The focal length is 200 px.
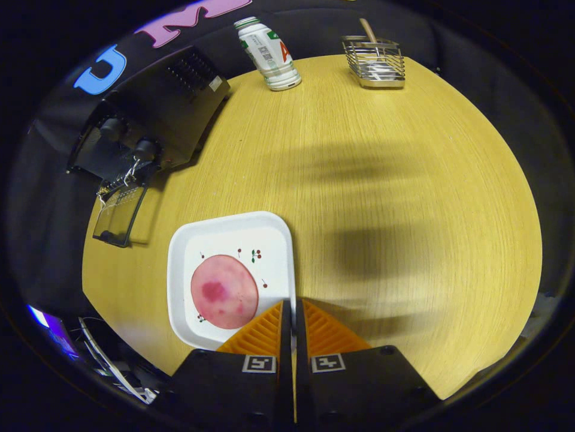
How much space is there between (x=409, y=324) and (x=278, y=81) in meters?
0.412

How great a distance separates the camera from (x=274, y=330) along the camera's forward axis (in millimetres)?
99

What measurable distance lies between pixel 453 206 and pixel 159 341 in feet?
1.459

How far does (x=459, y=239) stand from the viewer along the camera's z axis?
12.5 cm

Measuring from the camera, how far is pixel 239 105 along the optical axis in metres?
0.300

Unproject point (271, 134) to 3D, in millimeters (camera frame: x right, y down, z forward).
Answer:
(-21, -122, 236)

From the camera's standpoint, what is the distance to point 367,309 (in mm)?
138

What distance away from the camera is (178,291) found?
192mm

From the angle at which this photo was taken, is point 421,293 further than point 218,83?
No

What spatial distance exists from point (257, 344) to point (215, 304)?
0.369 feet

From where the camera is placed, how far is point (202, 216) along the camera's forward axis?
0.758ft

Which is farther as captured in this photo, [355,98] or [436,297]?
[355,98]

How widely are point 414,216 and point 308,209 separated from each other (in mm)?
99

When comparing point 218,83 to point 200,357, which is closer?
point 200,357

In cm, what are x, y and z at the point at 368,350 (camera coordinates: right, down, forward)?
(3.6, 6.9, 6.3)

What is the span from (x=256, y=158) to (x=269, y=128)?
5.9cm

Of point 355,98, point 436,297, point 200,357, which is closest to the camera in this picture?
point 200,357

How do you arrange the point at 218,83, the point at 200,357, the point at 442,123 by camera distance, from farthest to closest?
the point at 218,83 > the point at 442,123 > the point at 200,357

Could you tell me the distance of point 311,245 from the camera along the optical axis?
17.3 cm

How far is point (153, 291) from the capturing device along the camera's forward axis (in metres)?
0.229

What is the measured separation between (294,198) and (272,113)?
17.1 centimetres

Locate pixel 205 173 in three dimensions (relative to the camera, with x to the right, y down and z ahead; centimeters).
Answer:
(-11.5, -6.9, 25.5)

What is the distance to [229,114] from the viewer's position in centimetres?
29.8
